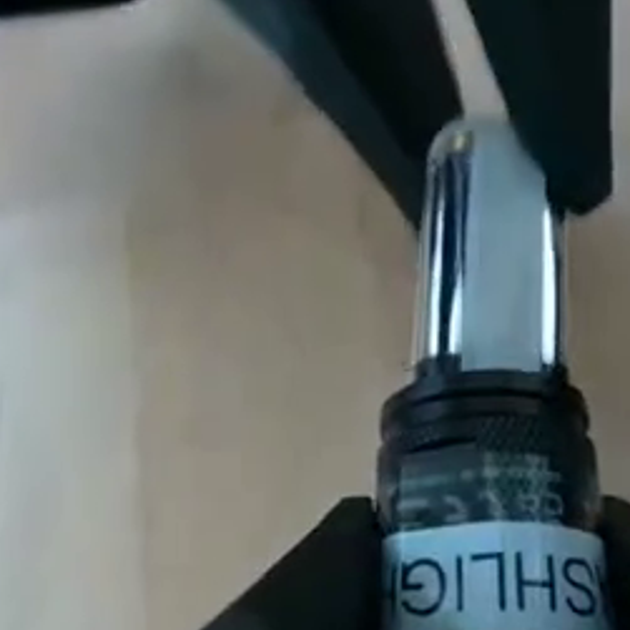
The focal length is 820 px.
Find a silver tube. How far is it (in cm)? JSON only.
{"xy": [488, 320], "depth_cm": 10.0}
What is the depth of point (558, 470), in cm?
8.9
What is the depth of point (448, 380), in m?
0.094
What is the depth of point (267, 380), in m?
0.140
